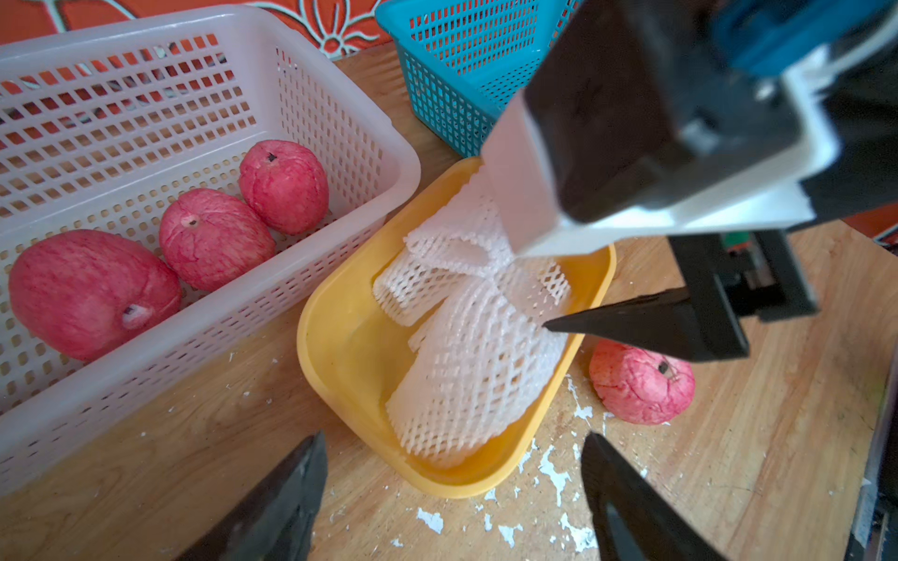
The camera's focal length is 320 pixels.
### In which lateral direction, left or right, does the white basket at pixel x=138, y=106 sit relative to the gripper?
From what I can see, left.

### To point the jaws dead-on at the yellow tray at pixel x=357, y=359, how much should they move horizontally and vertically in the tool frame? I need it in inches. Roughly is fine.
It's 3 in to the left and 3 in down in the gripper's frame.

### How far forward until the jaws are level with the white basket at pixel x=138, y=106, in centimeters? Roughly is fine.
Still 24 cm.

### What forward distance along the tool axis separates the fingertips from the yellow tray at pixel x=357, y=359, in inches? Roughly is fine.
5 in more.

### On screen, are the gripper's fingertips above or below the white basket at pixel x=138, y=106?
In the photo, the gripper's fingertips are below the white basket at pixel x=138, y=106.

